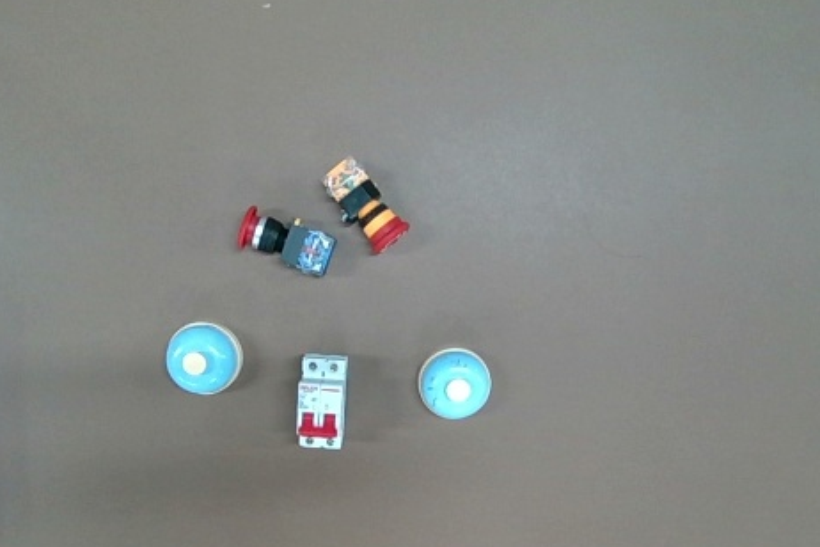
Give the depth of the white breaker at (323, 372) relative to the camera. 574 millimeters
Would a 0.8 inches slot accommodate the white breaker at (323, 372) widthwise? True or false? False
